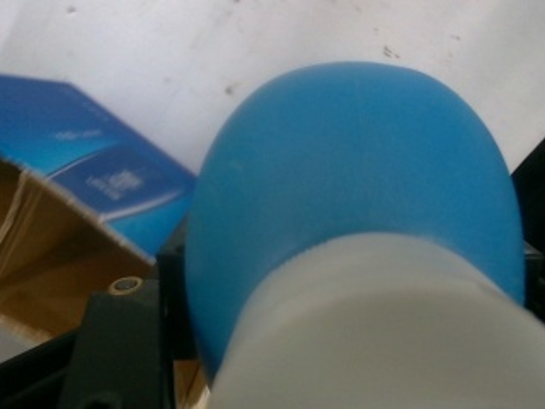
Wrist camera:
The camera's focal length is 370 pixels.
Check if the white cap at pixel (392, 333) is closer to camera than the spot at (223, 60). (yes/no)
Yes
